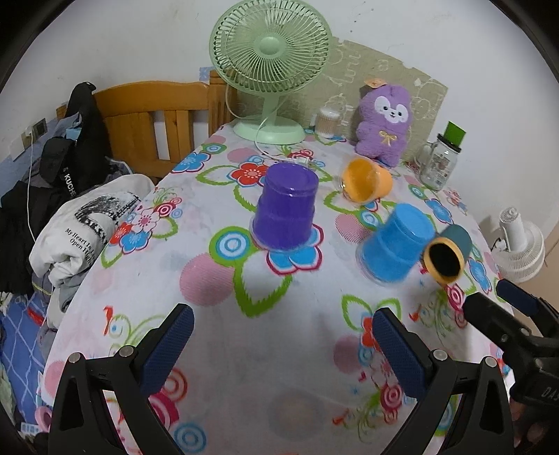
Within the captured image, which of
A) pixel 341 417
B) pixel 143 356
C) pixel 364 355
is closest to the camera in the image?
pixel 143 356

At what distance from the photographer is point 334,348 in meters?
0.179

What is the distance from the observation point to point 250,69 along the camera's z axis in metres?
0.280

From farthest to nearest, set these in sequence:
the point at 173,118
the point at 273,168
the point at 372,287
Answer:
the point at 173,118
the point at 372,287
the point at 273,168

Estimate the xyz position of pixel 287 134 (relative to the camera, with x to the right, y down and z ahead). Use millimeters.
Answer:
(14, -247, 439)

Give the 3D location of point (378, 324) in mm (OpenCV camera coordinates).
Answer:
(52, 43, 101)

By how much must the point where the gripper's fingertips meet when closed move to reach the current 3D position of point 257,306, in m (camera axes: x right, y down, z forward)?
(-0.023, 0.024, 0.066)

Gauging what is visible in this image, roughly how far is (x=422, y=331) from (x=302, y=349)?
0.481 feet

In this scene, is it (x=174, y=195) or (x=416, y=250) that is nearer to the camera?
(x=416, y=250)

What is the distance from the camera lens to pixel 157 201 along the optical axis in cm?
26.6

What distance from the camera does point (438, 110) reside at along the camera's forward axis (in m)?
0.400

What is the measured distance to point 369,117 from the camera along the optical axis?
0.421 metres

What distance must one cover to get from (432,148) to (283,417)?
0.593 meters

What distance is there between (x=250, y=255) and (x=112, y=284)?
0.162 metres

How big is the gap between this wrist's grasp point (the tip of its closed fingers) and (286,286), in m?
0.085

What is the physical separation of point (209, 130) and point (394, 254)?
59.1 cm

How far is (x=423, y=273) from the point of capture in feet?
0.833

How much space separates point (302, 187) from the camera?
7.67 inches

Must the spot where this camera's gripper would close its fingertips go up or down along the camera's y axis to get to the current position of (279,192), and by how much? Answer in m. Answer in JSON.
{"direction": "up", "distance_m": 0.083}

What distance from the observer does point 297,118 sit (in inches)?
20.87

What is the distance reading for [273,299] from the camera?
0.204m

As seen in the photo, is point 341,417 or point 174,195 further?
point 174,195

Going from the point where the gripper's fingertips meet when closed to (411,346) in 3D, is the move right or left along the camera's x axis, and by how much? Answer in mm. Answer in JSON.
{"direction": "right", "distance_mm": 55}

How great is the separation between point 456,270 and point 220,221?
33.6cm

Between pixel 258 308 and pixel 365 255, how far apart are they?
14.0 centimetres

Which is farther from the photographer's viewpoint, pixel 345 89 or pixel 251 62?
pixel 345 89

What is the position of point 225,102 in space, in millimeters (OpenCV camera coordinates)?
(-152, -385, 479)
